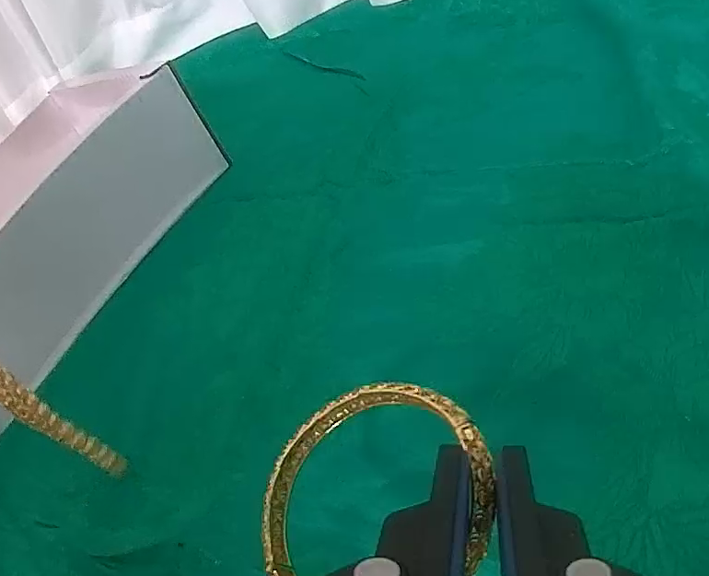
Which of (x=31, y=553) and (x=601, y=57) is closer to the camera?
(x=31, y=553)

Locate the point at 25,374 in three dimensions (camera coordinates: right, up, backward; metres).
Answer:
(-0.227, -0.054, -0.339)

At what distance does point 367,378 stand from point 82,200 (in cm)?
23.5

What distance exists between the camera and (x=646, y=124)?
0.256m

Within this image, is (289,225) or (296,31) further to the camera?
(296,31)

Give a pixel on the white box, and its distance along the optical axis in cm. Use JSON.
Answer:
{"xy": [55, 264], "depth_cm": 34.1}

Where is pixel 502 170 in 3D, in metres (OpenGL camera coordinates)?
(0.075, 0.061, -0.286)

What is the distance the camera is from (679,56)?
0.269 metres

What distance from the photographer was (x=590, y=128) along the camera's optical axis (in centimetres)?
27.8

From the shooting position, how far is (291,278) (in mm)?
301

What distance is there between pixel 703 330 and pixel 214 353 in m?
0.229

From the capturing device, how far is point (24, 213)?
12.43 inches

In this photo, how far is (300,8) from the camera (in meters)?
0.581

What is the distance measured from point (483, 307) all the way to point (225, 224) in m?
0.200

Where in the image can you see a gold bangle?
(341,457)

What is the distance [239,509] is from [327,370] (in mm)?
71

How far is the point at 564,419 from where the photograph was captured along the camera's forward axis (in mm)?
187

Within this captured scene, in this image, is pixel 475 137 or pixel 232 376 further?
pixel 475 137

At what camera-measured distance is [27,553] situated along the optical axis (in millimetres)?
258
